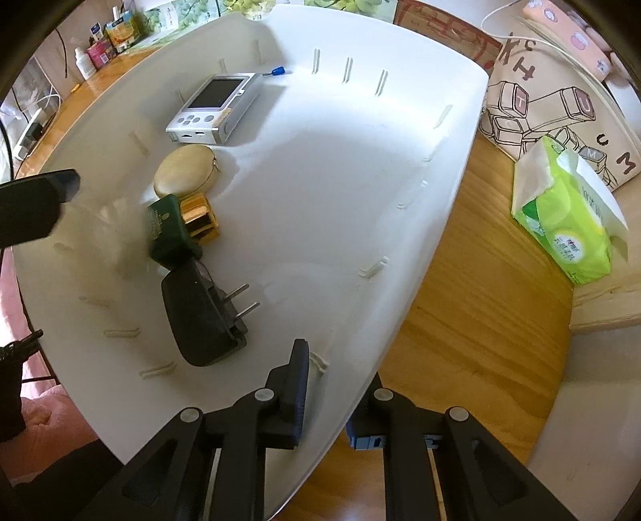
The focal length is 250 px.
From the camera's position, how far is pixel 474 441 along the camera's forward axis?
4.5 centimetres

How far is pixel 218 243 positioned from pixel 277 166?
68 millimetres

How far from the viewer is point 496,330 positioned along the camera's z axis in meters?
0.134

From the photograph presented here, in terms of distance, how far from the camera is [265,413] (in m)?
0.062

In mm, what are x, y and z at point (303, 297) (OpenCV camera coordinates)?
(-12, 11, 141)

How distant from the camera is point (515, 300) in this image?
0.139 metres

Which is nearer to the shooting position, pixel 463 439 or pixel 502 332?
pixel 463 439

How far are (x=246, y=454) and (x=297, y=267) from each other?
0.365ft

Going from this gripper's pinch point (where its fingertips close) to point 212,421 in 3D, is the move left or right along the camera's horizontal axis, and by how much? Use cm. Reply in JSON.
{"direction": "left", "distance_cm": 3.3}

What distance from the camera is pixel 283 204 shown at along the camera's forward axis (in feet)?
0.504

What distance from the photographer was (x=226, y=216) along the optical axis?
15.2 centimetres

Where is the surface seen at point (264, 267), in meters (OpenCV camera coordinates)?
(-0.036, -0.006, 0.145)

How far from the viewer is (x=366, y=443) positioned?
2.32 inches

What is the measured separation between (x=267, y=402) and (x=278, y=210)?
0.120 metres

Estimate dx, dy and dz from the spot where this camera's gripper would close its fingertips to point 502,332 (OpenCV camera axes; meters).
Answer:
(0.122, 0.001, 0.005)

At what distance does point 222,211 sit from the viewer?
15.3cm

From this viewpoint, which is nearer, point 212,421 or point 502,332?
point 212,421

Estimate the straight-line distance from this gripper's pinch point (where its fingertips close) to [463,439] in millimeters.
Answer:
91

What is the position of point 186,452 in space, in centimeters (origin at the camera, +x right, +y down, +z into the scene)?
(-3.2, 4.1, 4.0)

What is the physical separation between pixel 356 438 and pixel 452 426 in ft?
0.090

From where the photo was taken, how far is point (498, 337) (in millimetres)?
133

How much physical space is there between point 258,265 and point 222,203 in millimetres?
54

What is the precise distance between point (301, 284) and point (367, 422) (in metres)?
0.092
